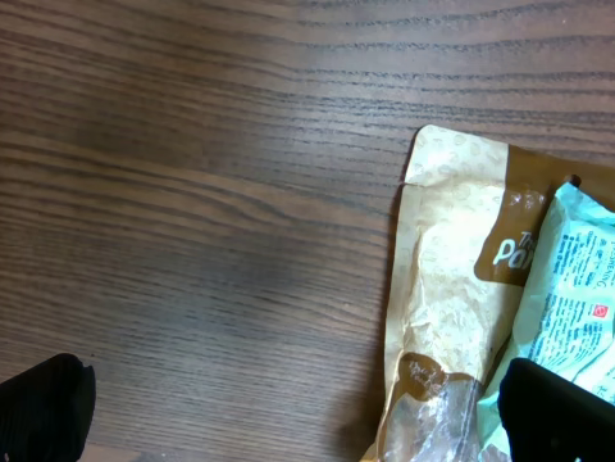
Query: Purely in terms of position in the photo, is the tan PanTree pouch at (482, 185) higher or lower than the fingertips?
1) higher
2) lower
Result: 1
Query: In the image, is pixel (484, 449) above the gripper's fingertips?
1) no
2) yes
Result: 1
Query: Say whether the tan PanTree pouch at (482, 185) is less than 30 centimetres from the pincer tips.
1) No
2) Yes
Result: 2
